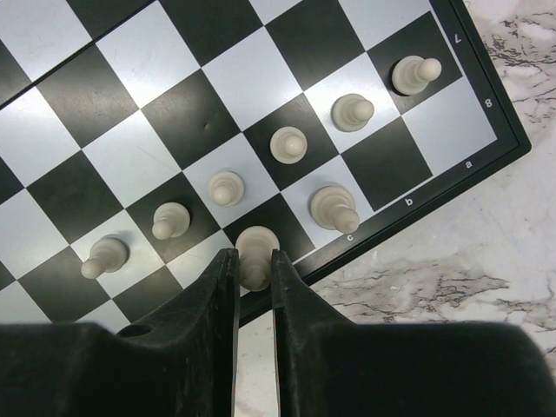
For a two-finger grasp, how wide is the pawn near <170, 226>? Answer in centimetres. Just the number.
1.6
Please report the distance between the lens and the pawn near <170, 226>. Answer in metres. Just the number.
0.164
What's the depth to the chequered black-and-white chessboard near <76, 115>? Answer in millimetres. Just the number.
161
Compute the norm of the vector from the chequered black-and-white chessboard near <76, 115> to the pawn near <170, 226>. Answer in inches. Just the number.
2.5
